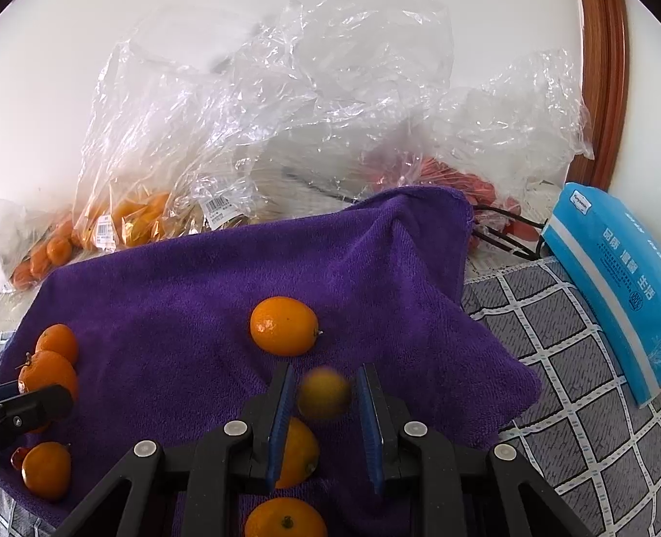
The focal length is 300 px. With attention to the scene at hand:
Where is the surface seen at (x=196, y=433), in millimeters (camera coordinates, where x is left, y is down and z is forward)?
(69, 83, 125)

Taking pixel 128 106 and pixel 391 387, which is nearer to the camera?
pixel 391 387

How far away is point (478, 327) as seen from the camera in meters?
0.123

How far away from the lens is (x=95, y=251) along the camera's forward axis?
291mm

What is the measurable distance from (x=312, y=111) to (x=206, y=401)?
0.195 metres

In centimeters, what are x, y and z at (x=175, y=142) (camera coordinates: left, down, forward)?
(15.6, -13.2, 25.7)

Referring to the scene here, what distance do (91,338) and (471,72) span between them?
47.5 cm

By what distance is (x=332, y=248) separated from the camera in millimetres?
204

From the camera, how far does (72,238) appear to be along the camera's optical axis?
0.966 ft

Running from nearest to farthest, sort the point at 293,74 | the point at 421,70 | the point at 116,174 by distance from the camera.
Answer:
the point at 421,70, the point at 293,74, the point at 116,174

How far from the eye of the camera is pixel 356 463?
0.110m

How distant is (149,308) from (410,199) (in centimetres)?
21.0

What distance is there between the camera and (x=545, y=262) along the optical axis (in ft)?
0.610

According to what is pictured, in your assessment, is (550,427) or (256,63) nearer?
(550,427)

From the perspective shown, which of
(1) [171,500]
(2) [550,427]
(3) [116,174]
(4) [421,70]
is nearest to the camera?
(1) [171,500]

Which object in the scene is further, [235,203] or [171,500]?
[235,203]

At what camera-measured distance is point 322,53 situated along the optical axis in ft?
0.536

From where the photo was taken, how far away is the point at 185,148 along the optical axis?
0.260 meters

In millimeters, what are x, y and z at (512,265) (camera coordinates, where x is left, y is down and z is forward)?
(-135, -5, 193)

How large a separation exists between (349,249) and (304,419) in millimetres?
113

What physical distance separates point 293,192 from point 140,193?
0.580 feet

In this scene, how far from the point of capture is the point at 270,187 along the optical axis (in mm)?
228
